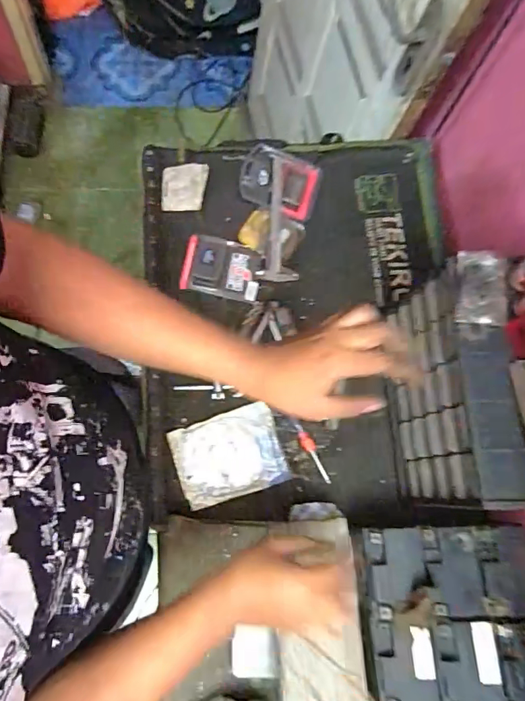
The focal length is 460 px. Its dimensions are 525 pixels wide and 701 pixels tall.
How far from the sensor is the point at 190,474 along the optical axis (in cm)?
68.3

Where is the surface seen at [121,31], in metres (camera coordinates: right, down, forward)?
(-0.572, -1.240, 1.809)

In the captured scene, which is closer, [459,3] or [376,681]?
[376,681]

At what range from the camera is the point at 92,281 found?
0.41 metres

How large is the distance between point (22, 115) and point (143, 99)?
445 mm

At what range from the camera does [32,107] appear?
1618mm

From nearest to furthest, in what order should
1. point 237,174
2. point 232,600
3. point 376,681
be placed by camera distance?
1. point 232,600
2. point 376,681
3. point 237,174

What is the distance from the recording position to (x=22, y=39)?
4.834ft

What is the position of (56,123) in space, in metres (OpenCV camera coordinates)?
(-0.768, -0.825, 1.627)

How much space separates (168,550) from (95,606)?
0.27 metres

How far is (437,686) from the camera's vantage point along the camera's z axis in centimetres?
57.7

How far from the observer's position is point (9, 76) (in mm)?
1528

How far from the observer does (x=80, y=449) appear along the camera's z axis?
1.158ft

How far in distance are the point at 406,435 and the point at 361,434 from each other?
62 millimetres

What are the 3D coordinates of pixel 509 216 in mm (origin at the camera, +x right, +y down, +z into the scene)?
(345, -191, 753)

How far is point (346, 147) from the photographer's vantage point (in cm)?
87.3

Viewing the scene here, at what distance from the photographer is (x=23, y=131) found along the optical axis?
155.8 centimetres

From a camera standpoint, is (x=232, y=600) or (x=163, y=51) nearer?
(x=232, y=600)

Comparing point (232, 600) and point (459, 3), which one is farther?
point (459, 3)

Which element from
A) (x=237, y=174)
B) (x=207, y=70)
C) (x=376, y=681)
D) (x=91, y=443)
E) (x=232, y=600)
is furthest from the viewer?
(x=207, y=70)

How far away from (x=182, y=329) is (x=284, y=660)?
0.45 metres

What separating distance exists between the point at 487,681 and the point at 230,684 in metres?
0.32

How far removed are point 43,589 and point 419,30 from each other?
0.89 metres
